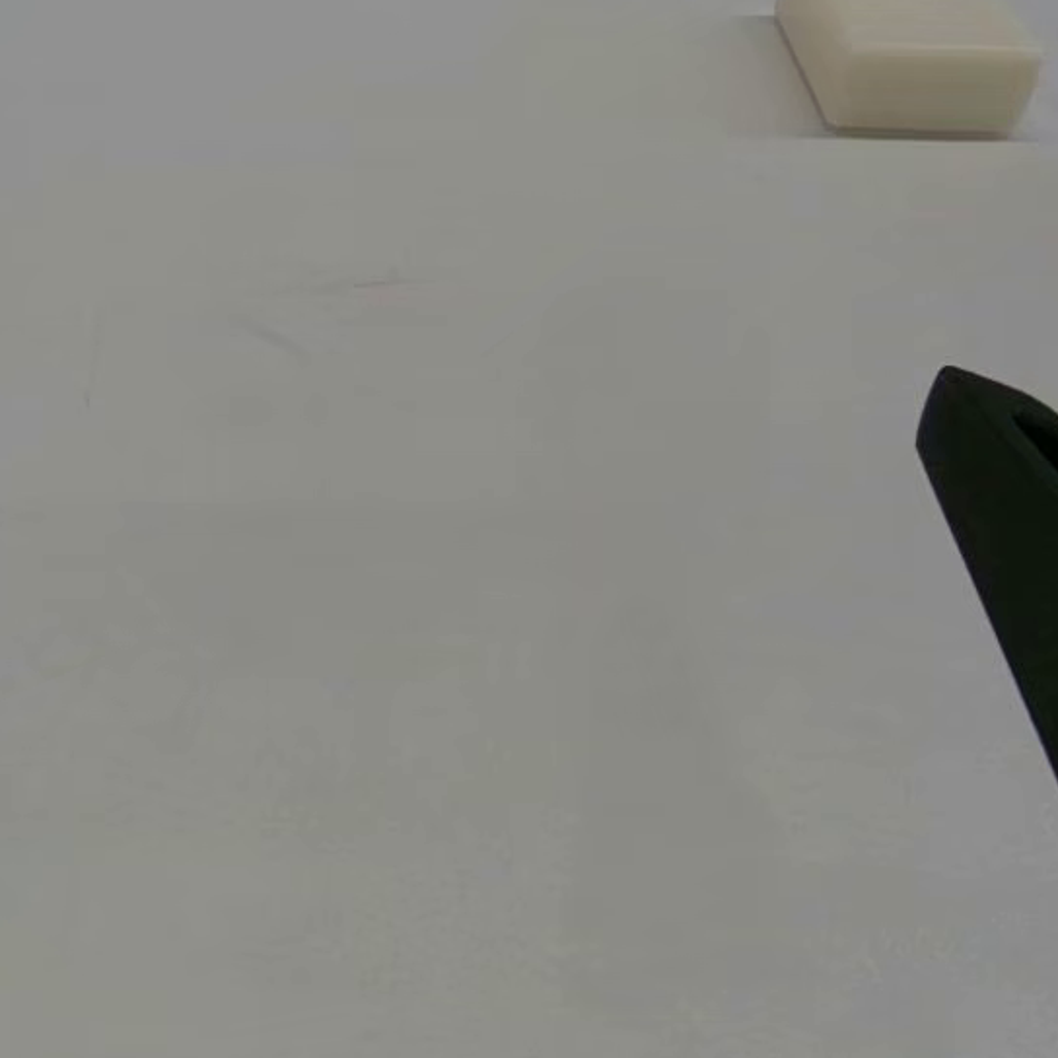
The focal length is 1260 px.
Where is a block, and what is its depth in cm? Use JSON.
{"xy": [905, 39], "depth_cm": 37.1}
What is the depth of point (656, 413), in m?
0.291
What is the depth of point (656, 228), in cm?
34.7
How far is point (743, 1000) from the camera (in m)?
0.192
